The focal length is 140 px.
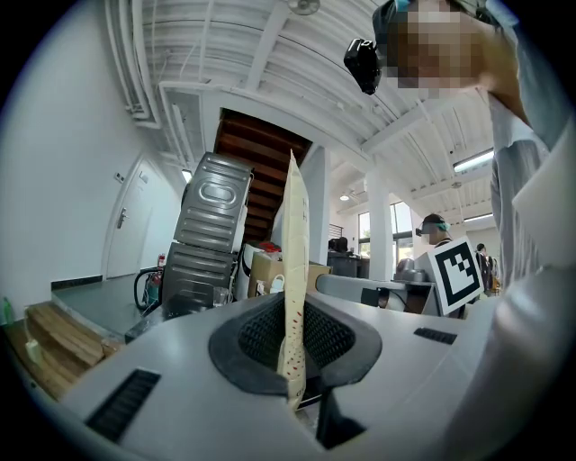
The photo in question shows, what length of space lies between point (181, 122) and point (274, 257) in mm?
2121

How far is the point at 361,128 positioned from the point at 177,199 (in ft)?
14.66

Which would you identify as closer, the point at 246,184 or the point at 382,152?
the point at 246,184

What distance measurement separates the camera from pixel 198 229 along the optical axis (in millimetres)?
946

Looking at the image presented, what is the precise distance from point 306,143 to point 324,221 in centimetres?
124.3

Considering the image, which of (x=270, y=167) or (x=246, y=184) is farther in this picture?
(x=270, y=167)

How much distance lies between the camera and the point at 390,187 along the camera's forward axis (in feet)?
6.95

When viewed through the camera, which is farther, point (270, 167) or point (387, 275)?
point (270, 167)

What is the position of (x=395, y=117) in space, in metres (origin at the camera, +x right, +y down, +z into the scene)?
(1.343, -1.383, 1.168)

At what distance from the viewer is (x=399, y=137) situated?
1.28 metres

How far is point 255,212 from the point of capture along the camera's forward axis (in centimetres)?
256.6

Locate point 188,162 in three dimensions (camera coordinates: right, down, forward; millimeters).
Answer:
(-2033, -1287, 2211)

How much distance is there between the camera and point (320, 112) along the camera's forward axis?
54.74 inches

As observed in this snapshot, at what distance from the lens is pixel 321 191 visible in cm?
155.6

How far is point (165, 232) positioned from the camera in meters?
2.66

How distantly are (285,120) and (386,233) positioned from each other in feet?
6.13

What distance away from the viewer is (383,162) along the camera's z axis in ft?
6.42

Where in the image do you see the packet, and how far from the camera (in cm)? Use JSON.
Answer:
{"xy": [295, 270], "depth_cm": 8.8}
